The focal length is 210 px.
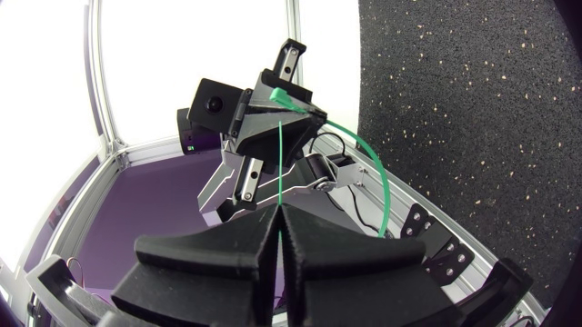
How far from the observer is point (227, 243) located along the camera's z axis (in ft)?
0.16

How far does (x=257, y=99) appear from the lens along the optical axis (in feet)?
0.49

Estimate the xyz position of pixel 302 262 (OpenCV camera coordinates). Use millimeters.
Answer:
(4, 22, 38)

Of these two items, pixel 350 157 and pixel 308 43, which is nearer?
pixel 350 157

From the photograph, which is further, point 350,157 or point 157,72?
point 157,72

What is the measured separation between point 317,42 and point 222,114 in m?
0.52

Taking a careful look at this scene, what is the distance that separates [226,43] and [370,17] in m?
0.50

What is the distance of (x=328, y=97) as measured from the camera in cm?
60.0

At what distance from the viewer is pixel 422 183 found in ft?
1.02

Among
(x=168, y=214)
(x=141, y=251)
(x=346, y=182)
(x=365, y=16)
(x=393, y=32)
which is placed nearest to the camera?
(x=141, y=251)

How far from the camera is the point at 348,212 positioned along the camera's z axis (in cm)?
60.5

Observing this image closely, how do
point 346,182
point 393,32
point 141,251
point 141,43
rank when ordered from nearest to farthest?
point 141,251 < point 393,32 < point 346,182 < point 141,43

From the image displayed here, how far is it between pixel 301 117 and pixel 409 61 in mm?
309

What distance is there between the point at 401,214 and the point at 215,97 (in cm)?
38.2

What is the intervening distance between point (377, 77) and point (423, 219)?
11.23 inches

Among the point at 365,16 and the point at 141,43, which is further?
the point at 141,43

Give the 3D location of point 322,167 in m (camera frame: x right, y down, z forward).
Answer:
(0.086, 0.031, 0.441)

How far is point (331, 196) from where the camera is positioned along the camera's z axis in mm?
712

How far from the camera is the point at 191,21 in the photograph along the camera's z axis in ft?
1.84

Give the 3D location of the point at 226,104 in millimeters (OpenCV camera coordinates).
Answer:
(-52, -46, 187)

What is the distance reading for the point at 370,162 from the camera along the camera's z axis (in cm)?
44.3

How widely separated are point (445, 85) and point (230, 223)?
13.13 inches

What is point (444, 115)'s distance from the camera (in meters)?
0.24
